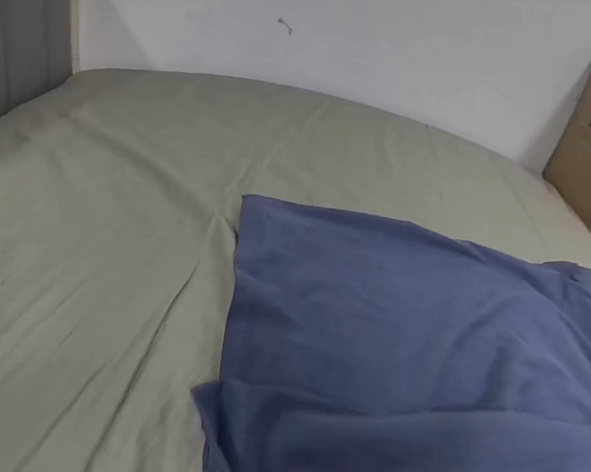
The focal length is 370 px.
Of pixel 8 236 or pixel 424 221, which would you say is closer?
pixel 8 236

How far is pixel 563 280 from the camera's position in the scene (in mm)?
427

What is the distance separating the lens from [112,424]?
180 mm

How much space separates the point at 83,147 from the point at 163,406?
0.422 meters

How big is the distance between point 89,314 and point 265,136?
0.432 meters

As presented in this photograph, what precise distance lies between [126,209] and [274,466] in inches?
11.47

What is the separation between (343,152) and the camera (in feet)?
2.015

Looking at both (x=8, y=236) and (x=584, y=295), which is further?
(x=584, y=295)

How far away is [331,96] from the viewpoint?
0.976 meters

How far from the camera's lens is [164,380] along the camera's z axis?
0.214 meters

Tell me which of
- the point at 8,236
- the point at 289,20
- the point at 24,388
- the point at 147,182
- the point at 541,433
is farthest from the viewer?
the point at 289,20

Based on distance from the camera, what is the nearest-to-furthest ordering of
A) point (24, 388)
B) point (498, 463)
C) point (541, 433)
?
point (24, 388) < point (498, 463) < point (541, 433)

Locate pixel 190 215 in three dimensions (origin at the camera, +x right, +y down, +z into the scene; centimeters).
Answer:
(-10.7, -2.4, 36.9)

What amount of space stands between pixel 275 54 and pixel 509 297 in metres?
0.850

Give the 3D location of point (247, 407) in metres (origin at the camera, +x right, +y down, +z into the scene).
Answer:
(-0.030, 0.107, 0.210)

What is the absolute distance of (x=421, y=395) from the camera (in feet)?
0.824

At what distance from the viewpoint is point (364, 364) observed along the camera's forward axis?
0.856 ft

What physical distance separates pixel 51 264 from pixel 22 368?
0.110 m

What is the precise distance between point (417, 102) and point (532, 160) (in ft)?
1.510

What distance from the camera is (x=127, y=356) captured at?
221 mm

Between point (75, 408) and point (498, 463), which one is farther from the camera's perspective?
point (498, 463)

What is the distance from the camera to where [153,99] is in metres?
0.683

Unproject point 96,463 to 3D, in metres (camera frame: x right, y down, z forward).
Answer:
(-0.113, 0.124, 0.156)
